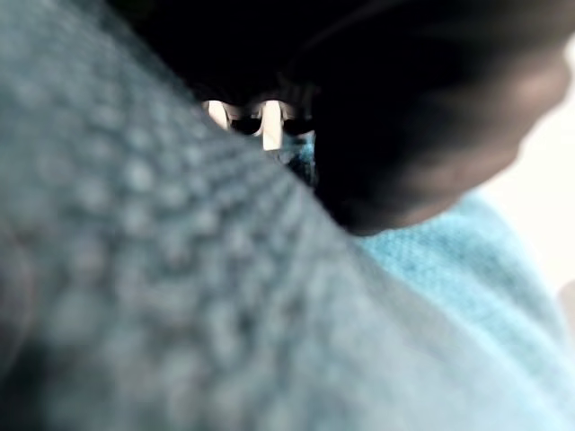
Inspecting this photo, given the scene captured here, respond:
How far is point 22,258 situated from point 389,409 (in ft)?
0.190

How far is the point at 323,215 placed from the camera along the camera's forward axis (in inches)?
2.71

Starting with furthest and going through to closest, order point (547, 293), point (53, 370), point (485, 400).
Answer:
1. point (547, 293)
2. point (485, 400)
3. point (53, 370)

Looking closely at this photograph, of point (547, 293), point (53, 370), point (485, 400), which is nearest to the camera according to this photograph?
point (53, 370)

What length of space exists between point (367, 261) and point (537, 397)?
57 mm

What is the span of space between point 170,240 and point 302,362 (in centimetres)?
2.8

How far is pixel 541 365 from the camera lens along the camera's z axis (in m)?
0.082

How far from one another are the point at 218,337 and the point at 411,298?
5.4cm

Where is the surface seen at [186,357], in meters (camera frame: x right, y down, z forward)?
(-0.014, 0.017, 0.038)

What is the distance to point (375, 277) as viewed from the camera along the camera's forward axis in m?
0.072

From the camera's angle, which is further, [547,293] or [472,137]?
[547,293]

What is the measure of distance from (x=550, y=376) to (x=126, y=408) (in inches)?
4.23

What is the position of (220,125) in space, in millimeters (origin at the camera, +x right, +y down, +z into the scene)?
(-18, -25, 67)

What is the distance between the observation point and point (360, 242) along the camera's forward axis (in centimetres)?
8.7

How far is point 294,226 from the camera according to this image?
59 millimetres

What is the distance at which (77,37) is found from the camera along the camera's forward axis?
0.157 ft

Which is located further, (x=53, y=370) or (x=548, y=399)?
(x=548, y=399)

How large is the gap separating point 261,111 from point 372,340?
9.9 cm

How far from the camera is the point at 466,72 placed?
47 mm

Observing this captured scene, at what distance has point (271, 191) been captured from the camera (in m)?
0.061

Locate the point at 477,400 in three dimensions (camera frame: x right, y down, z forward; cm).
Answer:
(3.8, 3.5, 5.9)

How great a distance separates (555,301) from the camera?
103mm

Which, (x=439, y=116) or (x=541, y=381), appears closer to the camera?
(x=439, y=116)
